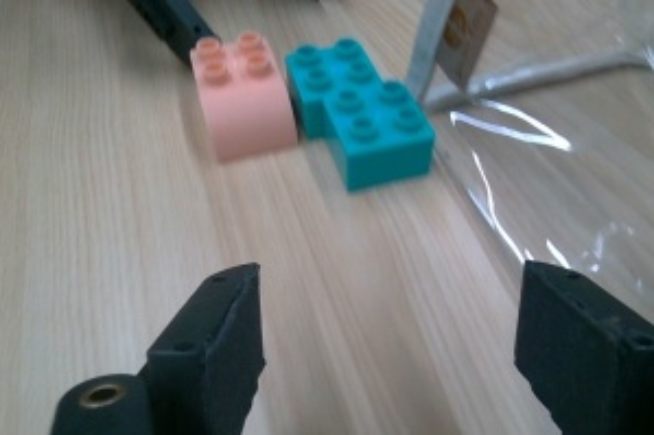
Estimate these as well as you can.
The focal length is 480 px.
1. Would a hand coming straight in from the right edge of the frame pass the pink brick at <237, 75>'s horizontal position before reaching the turquoise four-stud brick at <359, 112>'s?
no
2. If the turquoise four-stud brick at <359, 112> is to end up where the pink brick at <237, 75> is now, must it go left or right in the camera view?
left
